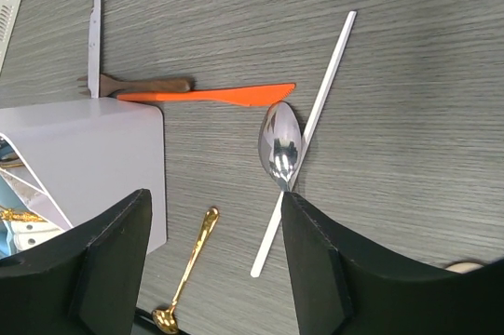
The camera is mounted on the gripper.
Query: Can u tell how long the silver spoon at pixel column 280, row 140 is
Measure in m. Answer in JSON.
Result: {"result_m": 0.058}
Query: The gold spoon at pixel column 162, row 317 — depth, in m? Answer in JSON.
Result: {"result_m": 0.401}
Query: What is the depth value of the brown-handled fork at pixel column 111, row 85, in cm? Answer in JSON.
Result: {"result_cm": 35.8}
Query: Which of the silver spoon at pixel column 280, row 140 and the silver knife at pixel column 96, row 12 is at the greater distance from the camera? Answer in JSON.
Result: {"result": "silver knife"}
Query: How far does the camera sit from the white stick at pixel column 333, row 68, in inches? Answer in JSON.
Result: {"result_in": 8.7}
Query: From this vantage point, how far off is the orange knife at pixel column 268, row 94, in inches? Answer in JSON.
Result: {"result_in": 10.0}
